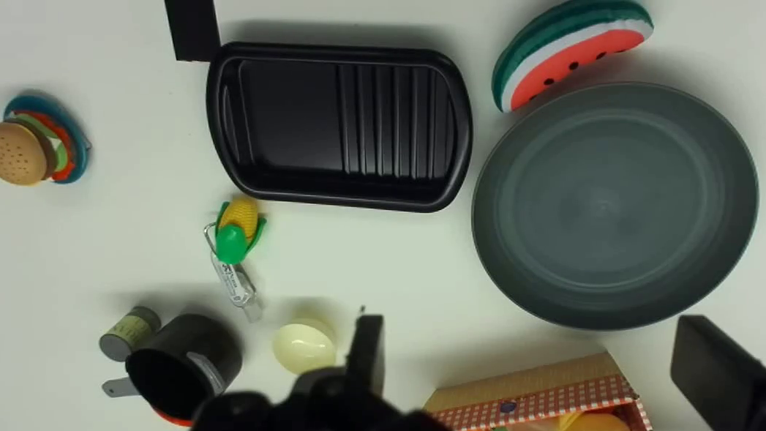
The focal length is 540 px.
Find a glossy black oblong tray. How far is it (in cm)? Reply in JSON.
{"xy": [341, 121], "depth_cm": 52.8}
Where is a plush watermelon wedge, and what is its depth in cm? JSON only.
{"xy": [587, 30], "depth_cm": 40.9}
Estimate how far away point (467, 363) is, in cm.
66.0
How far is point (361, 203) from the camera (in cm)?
54.3
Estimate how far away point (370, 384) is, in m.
0.126
